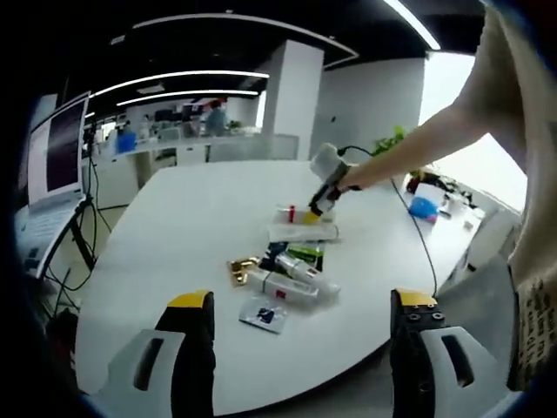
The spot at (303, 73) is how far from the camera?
Approximately 226.5 cm.
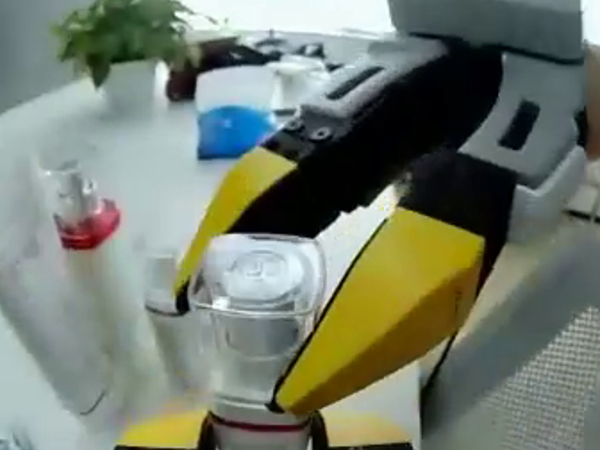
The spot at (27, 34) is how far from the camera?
Approximately 187.3 cm.
